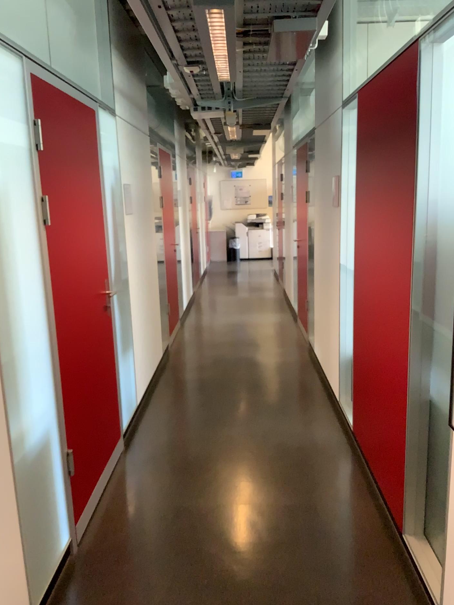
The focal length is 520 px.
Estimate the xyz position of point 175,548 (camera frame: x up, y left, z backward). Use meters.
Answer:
(-1.13, 0.23, -2.41)

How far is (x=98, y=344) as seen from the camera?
2.92m

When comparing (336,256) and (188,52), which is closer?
(188,52)

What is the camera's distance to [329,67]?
12.7 feet

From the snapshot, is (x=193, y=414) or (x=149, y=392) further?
(x=149, y=392)

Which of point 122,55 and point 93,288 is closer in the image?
point 93,288

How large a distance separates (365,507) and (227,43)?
2.34 m

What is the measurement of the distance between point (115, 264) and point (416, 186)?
81.0 inches

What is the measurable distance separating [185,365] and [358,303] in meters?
2.43

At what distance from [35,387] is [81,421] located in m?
0.61

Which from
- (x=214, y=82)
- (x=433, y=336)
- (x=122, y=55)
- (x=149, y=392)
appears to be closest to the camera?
(x=433, y=336)

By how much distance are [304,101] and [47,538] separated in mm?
4253

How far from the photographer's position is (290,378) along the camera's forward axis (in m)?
4.53

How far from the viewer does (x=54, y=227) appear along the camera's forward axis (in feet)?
7.40

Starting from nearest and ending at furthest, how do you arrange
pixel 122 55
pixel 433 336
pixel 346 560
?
pixel 433 336
pixel 346 560
pixel 122 55

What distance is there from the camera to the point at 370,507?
266 cm

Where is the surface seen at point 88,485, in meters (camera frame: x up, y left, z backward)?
(-0.93, 0.71, -2.67)

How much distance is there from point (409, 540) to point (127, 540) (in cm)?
128

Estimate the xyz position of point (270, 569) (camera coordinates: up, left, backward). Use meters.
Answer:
(-1.16, -0.19, -2.26)

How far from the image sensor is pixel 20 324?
1880mm

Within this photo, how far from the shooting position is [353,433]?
3383 millimetres

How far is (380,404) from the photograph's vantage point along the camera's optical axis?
8.71 feet

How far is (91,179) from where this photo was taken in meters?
2.83
